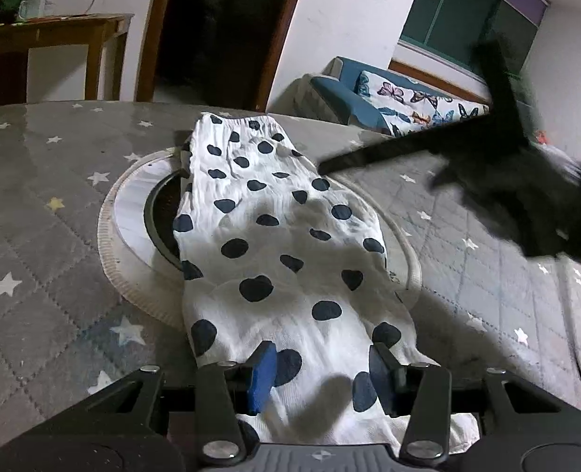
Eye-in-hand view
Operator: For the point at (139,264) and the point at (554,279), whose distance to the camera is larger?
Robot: the point at (554,279)
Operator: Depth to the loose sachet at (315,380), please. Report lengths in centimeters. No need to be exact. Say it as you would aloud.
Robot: not in frame
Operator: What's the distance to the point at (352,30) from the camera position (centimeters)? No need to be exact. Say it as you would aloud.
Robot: two hundred four centimetres
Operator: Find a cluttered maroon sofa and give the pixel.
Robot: not in view
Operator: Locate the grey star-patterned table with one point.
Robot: (39,226)
